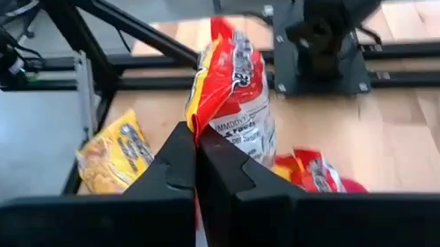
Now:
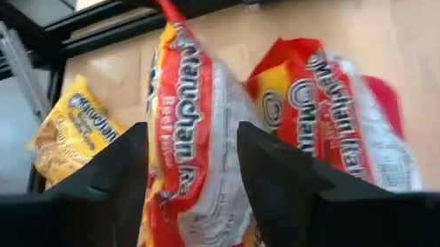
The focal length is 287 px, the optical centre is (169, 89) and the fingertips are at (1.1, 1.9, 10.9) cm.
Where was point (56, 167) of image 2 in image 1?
[101, 179]
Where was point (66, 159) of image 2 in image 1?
[110, 174]
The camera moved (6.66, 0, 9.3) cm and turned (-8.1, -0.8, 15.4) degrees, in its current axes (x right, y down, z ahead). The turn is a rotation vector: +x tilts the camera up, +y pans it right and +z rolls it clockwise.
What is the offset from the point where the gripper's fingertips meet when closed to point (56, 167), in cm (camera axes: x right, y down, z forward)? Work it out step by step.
In image 1: (101, 179)
Lens distortion: small
With the camera's turn undone = (101, 179) rotated by (8.1, 0.8, -15.4) degrees = (128, 150)
Disparity in x = 128 - 56 = 72 px
Pixels from centre = 128 - 169 = -41 px
Depth = (focal length × move right - pixels from centre × move ahead) / disparity = (287 × 6.66 - (-41) × 9.3) / 72 = (1911.42 - (-381.3)) / 72 = 2292.72 / 72 = 31.8 cm
Right of the camera = (x - centre x) × depth / focal length = (56 - 169) × 31.8 / 287 = -12.5 cm
Down from the camera = (y - centre y) × depth / focal length = (167 - 89) × 31.8 / 287 = 8.6 cm
Offset = (right, down, depth) - fingertips = (-12.5, 8.6, 31.8) - (1.1, 1.9, 10.9) = (-13.6, 6.7, 20.9) cm
Between the fingers? no
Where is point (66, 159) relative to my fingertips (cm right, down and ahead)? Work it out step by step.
In image 1: (110, 174)
Lens distortion: small
With the camera's turn undone = (110, 174) rotated by (8.1, 0.8, -15.4) degrees = (135, 143)
Disparity in x = 135 - 66 = 69 px
Pixels from centre = 135 - 169 = -34 px
Depth = (focal length × move right - pixels from centre × move ahead) / disparity = (287 × 6.66 - (-34) × 9.3) / 69 = (1911.42 - (-316.2)) / 69 = 2227.62 / 69 = 32.3 cm
Right of the camera = (x - centre x) × depth / focal length = (66 - 169) × 32.3 / 287 = -11.6 cm
Down from the camera = (y - centre y) × depth / focal length = (159 - 89) × 32.3 / 287 = 7.9 cm
Offset = (right, down, depth) - fingertips = (-11.6, 7.9, 32.3) - (1.1, 1.9, 10.9) = (-12.7, 6.0, 21.4) cm
Between the fingers? no
